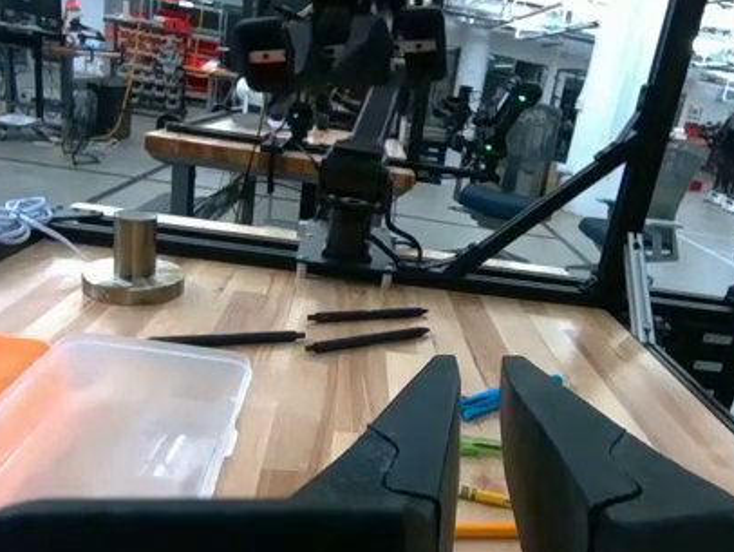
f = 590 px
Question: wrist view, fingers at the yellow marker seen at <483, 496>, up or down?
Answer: Down, as the camera sees it.

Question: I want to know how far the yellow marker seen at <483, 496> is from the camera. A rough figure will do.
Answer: About 386 millimeters from the camera.

